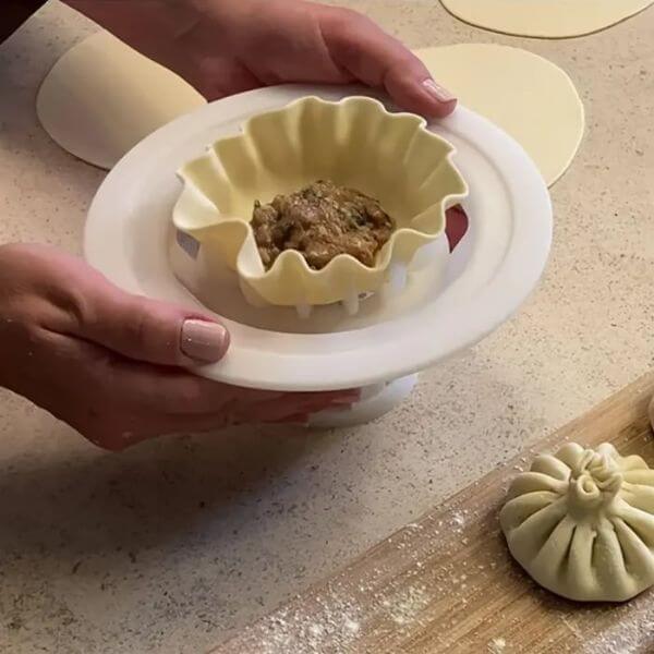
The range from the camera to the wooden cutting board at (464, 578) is 58 cm.
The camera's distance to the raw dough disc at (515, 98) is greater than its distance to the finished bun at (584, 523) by 24 cm.
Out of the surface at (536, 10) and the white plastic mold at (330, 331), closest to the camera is the white plastic mold at (330, 331).
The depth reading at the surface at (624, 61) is 84 cm.
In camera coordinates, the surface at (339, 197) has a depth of 62 cm.
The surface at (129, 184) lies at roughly 62 cm from the camera.
